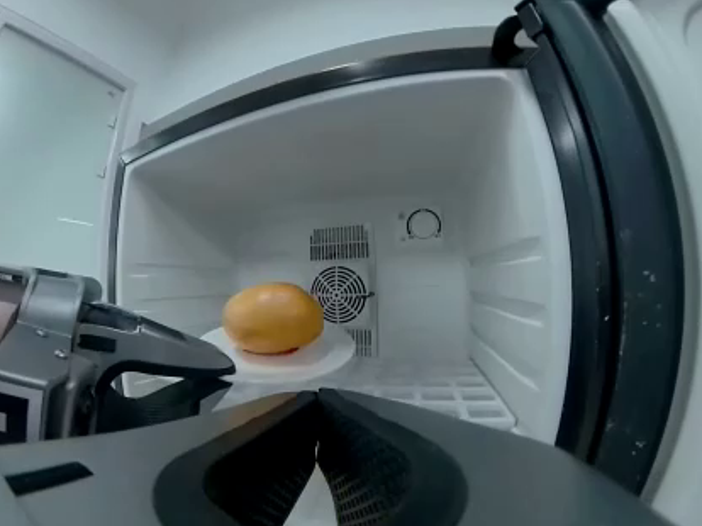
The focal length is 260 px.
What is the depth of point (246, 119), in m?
0.18
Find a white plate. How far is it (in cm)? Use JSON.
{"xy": [333, 348], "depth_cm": 23.3}
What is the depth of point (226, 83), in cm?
117.4
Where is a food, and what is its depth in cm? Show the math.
Pixel: (268, 318)
Opposite edges: (224, 318), (323, 318)
Size in pixels = 323 - 224 = 99 px
Real size ≈ 8.4 cm
Depth = focal length · real size / size in pixels = 260 · 8.4 / 99 = 22.1 cm
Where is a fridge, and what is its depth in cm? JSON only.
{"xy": [540, 240], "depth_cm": 12.6}
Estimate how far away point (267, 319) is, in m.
0.20
